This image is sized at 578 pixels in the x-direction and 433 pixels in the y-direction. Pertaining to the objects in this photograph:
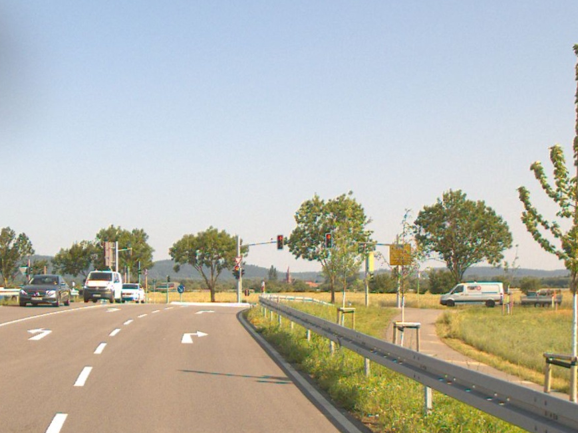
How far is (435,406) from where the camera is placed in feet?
39.1

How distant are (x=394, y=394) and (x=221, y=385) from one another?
317 cm

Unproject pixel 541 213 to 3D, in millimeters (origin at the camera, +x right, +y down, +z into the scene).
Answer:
(3465, -24, 15362)

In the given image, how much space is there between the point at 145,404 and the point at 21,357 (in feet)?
23.1

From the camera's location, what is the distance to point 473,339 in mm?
56938

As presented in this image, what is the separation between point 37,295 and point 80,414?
38.5m

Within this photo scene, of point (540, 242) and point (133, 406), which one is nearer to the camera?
point (133, 406)

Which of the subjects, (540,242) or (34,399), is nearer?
(34,399)

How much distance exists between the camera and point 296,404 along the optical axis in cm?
1311

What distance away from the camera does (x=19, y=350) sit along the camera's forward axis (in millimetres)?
20627

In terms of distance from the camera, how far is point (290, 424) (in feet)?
37.1

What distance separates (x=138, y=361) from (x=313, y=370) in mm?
3385

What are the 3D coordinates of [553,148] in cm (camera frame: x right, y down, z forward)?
(347, -84, 1477)

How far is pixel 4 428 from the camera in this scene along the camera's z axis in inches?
408

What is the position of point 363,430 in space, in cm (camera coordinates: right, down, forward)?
(76, 211, 1114)

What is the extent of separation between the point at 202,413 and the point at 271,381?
12.7ft

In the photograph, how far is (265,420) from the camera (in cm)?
1158

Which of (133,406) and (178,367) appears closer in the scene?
(133,406)

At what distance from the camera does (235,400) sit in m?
13.3

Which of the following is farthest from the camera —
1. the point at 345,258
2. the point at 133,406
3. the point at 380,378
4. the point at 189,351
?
the point at 345,258

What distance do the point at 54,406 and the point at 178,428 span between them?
7.06 ft

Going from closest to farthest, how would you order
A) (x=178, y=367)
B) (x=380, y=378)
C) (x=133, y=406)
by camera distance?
(x=133, y=406) → (x=380, y=378) → (x=178, y=367)

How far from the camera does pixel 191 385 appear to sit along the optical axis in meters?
15.0
